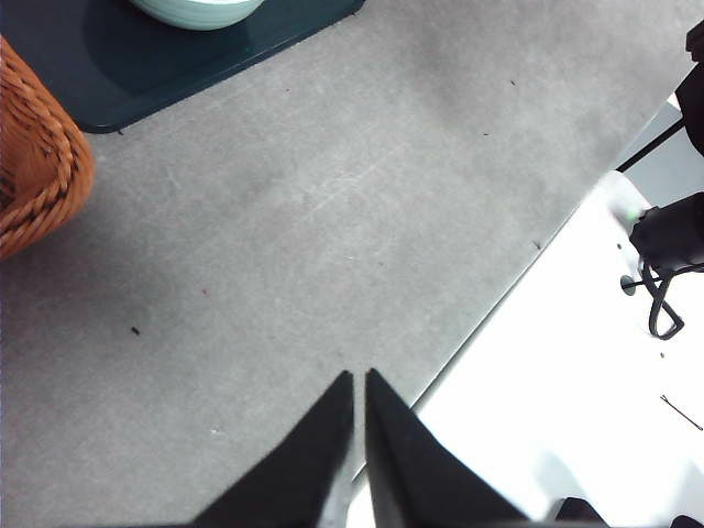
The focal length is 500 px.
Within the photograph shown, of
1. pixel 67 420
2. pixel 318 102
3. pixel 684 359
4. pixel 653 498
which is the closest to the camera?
pixel 67 420

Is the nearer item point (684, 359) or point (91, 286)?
point (91, 286)

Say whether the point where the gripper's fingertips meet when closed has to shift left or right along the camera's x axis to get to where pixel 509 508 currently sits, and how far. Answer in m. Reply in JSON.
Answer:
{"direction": "right", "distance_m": 0.020}

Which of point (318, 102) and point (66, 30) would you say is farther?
point (318, 102)

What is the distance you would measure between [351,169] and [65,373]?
22.4 cm

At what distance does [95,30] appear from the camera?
0.315 metres

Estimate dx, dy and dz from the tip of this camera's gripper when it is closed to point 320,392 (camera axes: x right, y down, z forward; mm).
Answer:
(-26, 51, 194)

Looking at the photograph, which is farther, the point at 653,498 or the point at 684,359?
the point at 684,359

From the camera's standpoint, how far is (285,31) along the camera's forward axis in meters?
0.378

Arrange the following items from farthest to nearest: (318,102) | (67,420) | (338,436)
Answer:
(318,102), (67,420), (338,436)

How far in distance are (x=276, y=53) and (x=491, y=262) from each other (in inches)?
9.11

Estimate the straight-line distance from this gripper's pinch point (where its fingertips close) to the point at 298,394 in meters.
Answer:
0.198

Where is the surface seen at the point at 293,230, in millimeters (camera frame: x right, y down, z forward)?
(-46, -23, 339)

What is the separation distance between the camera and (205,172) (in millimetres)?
324

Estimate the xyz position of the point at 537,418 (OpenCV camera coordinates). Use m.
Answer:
(0.135, 0.117, 0.382)

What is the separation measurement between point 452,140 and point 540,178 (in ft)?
0.317

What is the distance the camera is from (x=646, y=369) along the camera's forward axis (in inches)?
17.56

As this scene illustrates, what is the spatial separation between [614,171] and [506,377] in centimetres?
26.4

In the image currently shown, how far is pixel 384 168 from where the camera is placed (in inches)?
15.19

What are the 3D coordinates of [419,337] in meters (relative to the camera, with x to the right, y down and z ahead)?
(0.043, 0.052, 0.359)

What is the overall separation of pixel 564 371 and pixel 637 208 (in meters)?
0.207

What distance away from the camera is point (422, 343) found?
358 mm

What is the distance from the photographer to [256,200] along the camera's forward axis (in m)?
0.334

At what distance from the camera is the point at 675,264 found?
45.7 centimetres

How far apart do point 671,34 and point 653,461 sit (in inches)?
20.64

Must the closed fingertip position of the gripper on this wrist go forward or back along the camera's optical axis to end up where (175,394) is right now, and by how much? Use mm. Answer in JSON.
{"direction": "forward", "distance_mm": 158}

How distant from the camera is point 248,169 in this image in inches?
13.28
